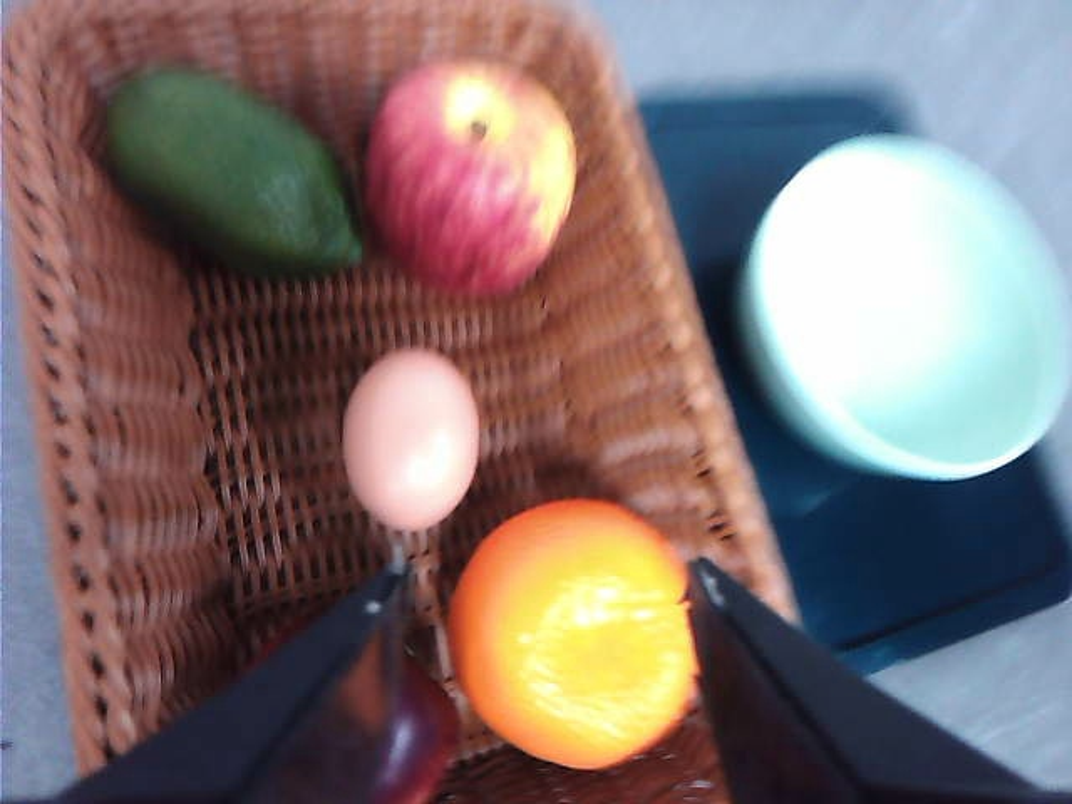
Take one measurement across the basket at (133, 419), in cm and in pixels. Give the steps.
True size ≈ 20.1 cm
Edges: (30, 393), (678, 250)
Size in pixels = √((678 - 30)² + (393 - 250)²) = 664 px
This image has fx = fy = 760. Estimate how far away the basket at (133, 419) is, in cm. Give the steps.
Distance = focal length · true size / size in pixels = 760 · 20.1 / 664 = 23.0 cm
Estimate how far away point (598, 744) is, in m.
0.216
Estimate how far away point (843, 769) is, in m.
0.073
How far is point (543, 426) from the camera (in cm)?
29.6
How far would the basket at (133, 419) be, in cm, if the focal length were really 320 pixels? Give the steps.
Distance = focal length · true size / size in pixels = 320 · 20.1 / 664 = 9.7 cm
